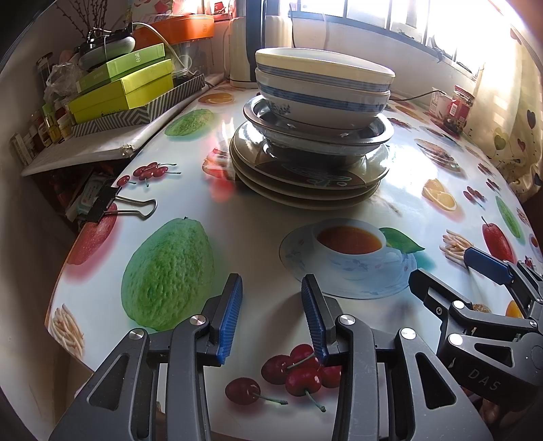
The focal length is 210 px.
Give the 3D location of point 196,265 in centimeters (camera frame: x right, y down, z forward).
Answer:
(-5.1, 2.6, 13.7)

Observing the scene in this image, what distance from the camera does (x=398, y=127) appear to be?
0.963 feet

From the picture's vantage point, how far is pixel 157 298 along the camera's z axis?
0.396ft

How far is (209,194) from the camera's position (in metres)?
0.18

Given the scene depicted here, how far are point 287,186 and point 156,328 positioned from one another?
0.13 meters

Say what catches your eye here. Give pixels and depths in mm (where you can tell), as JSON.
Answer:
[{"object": "metal bowl", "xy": [319, 135]}, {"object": "black binder clip", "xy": [118, 203], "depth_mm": 175}, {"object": "fruit-print tablecloth", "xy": [258, 237], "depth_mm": 151}]

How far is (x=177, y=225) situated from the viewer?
0.16 meters

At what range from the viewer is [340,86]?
0.324 ft

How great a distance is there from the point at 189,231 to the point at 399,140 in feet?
1.03

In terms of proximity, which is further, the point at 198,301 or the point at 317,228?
the point at 317,228

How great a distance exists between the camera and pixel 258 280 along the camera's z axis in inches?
5.16

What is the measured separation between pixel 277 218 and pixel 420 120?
0.46 meters

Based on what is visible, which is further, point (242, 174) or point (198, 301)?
point (242, 174)

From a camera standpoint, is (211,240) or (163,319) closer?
(163,319)

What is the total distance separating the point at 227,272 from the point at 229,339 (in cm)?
6.0

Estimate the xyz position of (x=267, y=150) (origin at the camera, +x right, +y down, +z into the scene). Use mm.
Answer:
(-2, -63, 162)

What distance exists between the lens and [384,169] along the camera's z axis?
0.488 ft

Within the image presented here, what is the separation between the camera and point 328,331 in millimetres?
70
